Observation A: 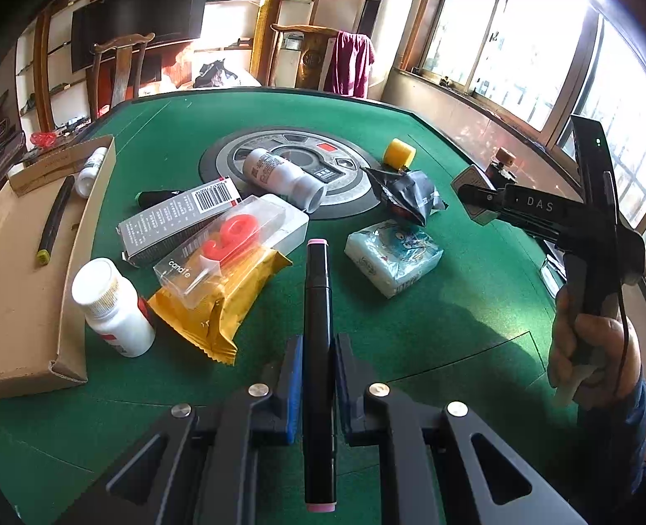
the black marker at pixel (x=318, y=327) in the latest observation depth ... 119 mm
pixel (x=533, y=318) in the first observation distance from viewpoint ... 205 mm
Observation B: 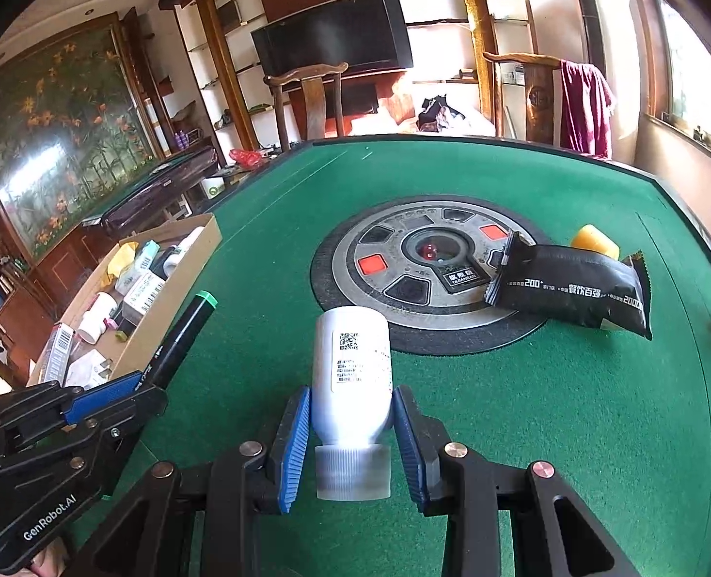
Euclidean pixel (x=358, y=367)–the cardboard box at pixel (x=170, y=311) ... 233 mm
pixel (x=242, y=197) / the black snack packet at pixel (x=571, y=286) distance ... 503 mm
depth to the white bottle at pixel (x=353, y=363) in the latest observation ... 110 mm
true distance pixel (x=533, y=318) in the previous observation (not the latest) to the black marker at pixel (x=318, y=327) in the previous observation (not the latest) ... 252 mm
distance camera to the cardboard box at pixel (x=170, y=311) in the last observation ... 252 mm
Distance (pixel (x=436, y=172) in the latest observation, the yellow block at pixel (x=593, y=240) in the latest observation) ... 267 mm
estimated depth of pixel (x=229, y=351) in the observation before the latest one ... 116 mm
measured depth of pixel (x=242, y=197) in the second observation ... 489 mm
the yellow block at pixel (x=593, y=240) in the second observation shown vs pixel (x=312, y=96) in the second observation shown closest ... the yellow block at pixel (x=593, y=240) in the second observation shown
